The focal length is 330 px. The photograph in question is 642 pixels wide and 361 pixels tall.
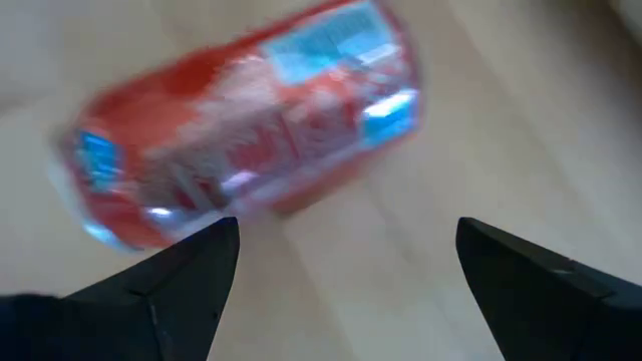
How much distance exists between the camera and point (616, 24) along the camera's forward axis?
7.37 inches

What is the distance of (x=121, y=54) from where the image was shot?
0.17 metres

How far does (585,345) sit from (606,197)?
0.14 metres

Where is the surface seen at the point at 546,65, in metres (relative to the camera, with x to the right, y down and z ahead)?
(0.126, -0.064, 0.181)

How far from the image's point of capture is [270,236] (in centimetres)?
15.7

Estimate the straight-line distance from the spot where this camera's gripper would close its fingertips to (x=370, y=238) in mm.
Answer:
53

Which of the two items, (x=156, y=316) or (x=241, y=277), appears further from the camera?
(x=241, y=277)

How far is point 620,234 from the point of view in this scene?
0.17 m

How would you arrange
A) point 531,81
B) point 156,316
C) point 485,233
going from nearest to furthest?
point 156,316
point 485,233
point 531,81

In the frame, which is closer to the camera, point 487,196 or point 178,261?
point 178,261

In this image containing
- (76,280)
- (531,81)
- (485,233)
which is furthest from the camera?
(531,81)

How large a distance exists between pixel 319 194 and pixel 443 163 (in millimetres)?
66

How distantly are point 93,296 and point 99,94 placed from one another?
14.6 cm

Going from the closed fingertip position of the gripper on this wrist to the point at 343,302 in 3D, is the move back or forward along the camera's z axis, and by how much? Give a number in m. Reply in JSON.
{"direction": "forward", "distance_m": 0.044}

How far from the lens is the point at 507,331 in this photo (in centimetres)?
8.5

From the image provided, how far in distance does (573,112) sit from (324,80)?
153 mm

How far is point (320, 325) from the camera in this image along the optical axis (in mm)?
151

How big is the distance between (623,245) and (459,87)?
0.377 ft

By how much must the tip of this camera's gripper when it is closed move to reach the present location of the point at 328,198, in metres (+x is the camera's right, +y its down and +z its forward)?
(-0.007, -0.010, 0.053)

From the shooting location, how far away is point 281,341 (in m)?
0.15

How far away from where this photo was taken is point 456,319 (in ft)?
0.51

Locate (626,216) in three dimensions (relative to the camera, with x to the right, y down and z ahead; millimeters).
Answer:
(158, 19, 167)

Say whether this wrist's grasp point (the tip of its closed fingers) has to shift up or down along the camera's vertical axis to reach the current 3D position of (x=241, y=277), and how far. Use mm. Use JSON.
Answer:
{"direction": "down", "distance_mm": 27}

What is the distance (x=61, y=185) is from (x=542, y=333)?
0.649 ft

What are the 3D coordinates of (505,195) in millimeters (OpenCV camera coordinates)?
(94, 8, 166)

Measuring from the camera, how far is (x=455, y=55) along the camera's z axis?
0.588ft
